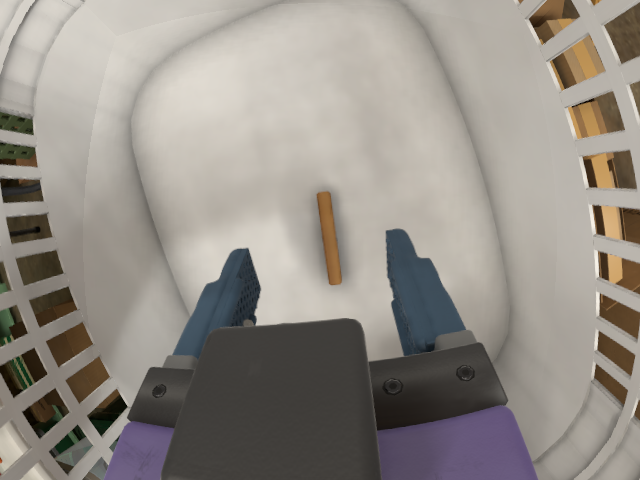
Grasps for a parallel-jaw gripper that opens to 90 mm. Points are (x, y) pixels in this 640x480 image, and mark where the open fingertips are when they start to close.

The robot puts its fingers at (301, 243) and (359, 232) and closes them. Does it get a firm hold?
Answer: Yes

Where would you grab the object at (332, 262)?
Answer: [[309, 240], [350, 235]]

